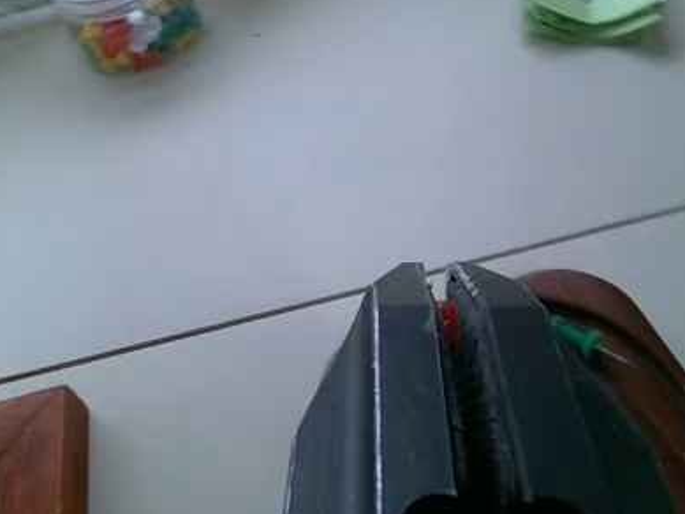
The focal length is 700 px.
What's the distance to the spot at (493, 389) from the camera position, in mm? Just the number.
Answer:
67
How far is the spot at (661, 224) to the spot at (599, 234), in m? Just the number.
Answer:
0.017
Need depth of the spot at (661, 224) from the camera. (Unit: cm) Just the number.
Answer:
19.4
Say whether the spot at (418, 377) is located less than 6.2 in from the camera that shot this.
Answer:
yes
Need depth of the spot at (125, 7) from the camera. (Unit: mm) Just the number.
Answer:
275
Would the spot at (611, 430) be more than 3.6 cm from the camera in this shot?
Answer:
yes
